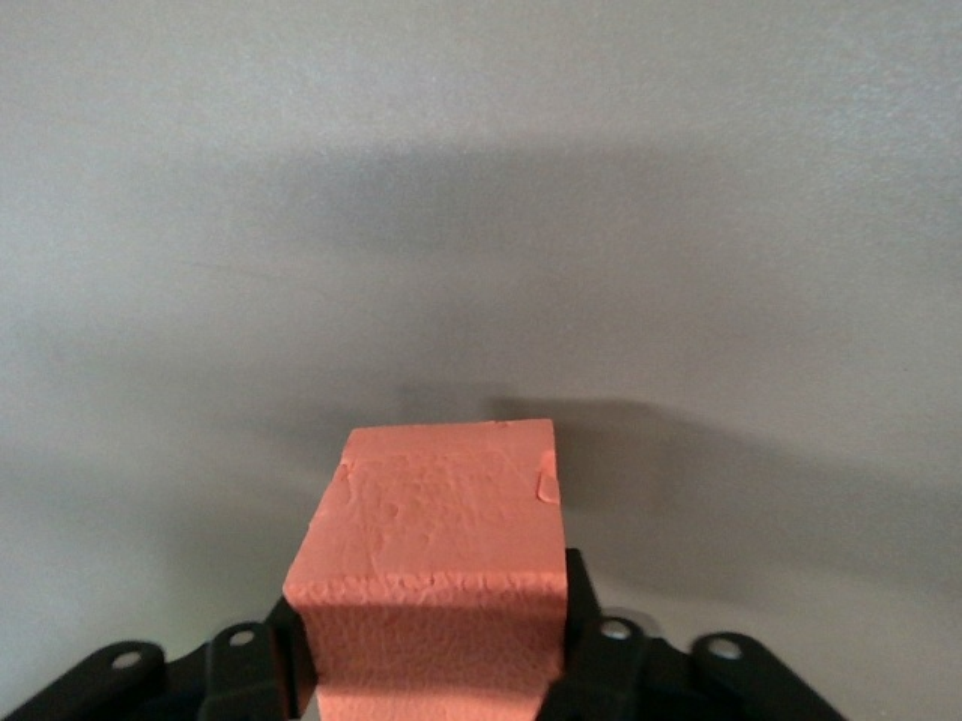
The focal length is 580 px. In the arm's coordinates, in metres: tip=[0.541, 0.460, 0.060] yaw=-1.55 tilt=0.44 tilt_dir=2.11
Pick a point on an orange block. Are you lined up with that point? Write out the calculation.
Orange block: pixel (438, 543)
Going straight down, the gripper lands at: (446, 574)
Gap right in the picture ≈ 0.011 m
Gap up in the picture ≈ 0.031 m
Picture right, in the arm's axes = (cos(yaw), sin(yaw)) = (cos(-1.55), sin(-1.55)) = (0.021, -1.000)
Picture up, in the arm's axes = (-sin(yaw), cos(yaw)) = (1.000, 0.021)
Move = gap right × picture right + gap up × picture up = 0.011 × (0.021, -1.000) + 0.031 × (1.000, 0.021) = (0.031, -0.010) m
Goal = tip + move = (0.541, 0.460) + (0.031, -0.010) = (0.572, 0.450) m
Distance to move = √(0.031² + (-0.010)²) = 0.033 m
Lined up (within 0.02 m)? 0.033 ≥ 0.02, so no
